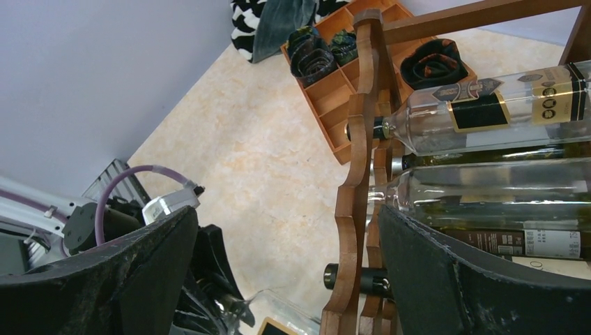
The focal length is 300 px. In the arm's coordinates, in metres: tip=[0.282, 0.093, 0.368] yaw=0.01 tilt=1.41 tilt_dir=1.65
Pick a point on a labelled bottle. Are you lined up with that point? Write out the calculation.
Labelled bottle: pixel (520, 109)
Spot straight below the gripper: (348, 262)
Offset right in the picture ~ 0.171 m
Offset up in the picture ~ 0.135 m
Picture right, in the arm's axes = (cos(yaw), sin(yaw)) = (cos(0.01), sin(0.01)) = (1.000, 0.010)
Picture up, in the arm's axes = (-sin(yaw), cos(yaw)) = (-0.010, 1.000)
Move = offset right * picture right + offset up * picture up = 0.171 * (1.000, 0.010) + 0.135 * (-0.010, 1.000) = (0.170, 0.137) m
Goal = tip + move = (0.282, 0.093) + (0.170, 0.137) = (0.452, 0.230) m
Distance to move = sqrt(0.170**2 + 0.137**2) = 0.218 m
Lined up (within 0.02 m)? 0.218 >= 0.02, so no
